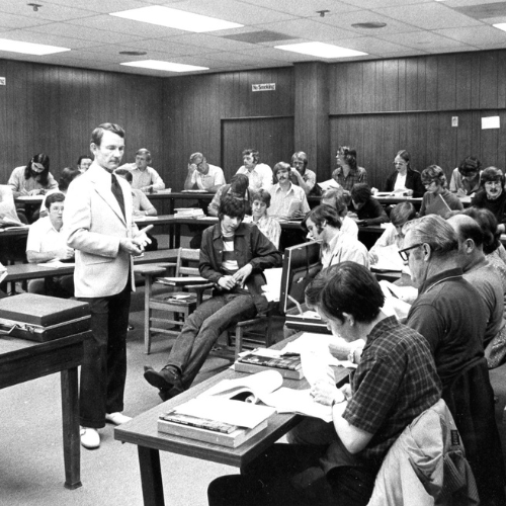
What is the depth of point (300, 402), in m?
2.416
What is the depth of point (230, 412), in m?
2.258
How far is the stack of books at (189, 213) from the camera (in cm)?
907.0
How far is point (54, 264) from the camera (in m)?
5.832
